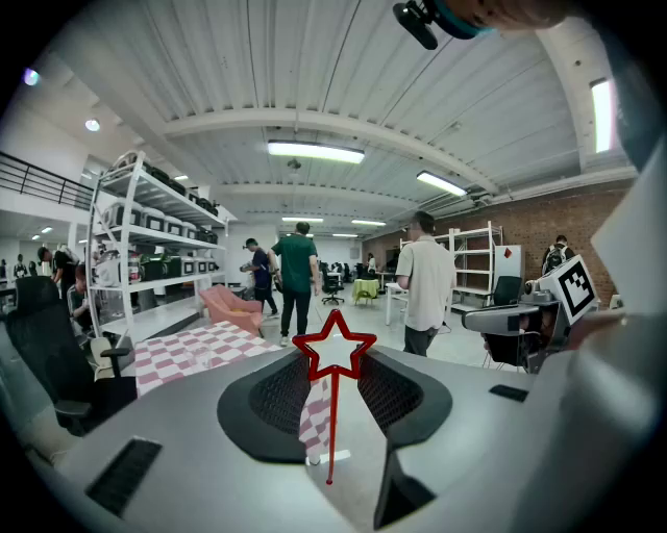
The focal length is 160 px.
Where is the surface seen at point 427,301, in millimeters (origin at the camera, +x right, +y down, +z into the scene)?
(684, 240, 1015)

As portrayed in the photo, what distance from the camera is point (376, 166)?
2.425 meters

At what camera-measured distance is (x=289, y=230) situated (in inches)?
225.15

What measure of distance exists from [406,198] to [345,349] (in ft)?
12.428

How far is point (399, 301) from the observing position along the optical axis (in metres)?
4.314

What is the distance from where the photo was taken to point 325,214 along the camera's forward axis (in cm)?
524.7

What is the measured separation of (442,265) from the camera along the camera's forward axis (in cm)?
101.0

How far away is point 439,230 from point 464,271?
1706mm

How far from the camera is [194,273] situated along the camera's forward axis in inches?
66.78

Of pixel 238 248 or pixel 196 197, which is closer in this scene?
pixel 196 197

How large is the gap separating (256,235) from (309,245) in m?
4.179

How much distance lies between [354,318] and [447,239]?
330.6cm

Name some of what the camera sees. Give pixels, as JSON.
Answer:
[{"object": "star stick", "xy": [331, 401]}]

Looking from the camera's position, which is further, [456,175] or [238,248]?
[238,248]

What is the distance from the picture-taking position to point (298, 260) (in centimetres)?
191.4

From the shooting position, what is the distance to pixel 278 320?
308.7 cm

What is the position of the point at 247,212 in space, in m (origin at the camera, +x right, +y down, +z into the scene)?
(-2.768, -1.806, 4.629)

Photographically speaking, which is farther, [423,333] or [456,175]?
[456,175]
